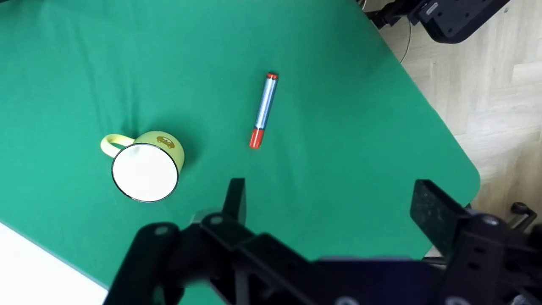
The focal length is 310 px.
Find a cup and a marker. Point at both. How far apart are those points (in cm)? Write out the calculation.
Cup: pixel (149, 160), depth: about 45.1 cm
Marker: pixel (272, 79), depth: about 49.2 cm
Difference in the image plane: about 21.8 cm
Depth difference = 49.2 - 45.1 = 4.1 cm
Total distance = sqrt(difference in the image plane^2 + depth difference^2) = sqrt(21.8^2 + 4.1^2) = 22.2 cm
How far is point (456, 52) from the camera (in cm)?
129.8
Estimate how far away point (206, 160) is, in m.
0.547
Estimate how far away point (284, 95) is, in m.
0.519
